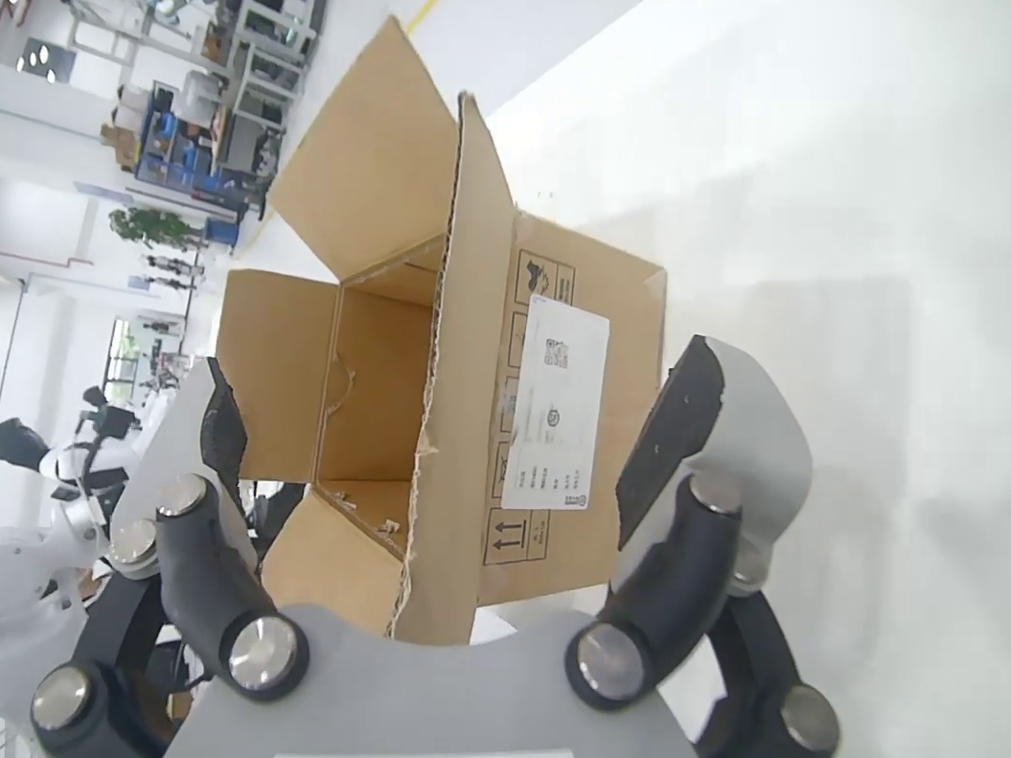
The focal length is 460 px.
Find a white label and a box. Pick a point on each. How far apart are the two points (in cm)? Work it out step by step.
White label: at (556, 414), depth: about 28.3 cm
Box: at (373, 386), depth: about 53.9 cm
Offset across the image: about 15.4 cm
Depth offset = 53.9 - 28.3 = 25.6 cm
Distance = sqrt(offset across the image^2 + depth offset^2) = sqrt(15.4^2 + 25.6^2) = 29.9 cm
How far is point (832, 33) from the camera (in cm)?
26.9
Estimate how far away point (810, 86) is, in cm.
27.7
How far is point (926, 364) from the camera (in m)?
0.213
